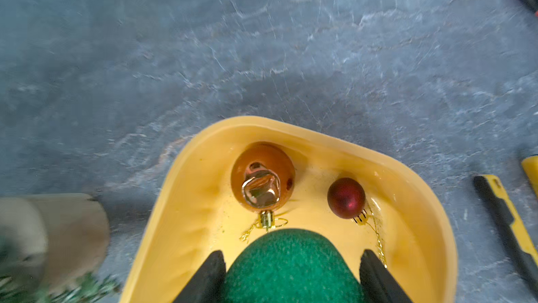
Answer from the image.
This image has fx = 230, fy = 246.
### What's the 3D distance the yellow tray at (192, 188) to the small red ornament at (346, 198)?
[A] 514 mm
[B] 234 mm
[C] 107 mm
[C] 107 mm

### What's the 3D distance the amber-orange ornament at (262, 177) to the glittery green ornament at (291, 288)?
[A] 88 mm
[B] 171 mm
[A] 88 mm

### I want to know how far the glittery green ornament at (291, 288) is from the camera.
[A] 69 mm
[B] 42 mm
[A] 69 mm

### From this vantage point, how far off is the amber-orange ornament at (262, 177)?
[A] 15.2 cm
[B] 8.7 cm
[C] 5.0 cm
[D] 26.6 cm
[A] 15.2 cm

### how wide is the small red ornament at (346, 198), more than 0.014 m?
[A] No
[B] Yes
[B] Yes

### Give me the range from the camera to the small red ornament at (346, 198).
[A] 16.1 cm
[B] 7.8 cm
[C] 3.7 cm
[A] 16.1 cm

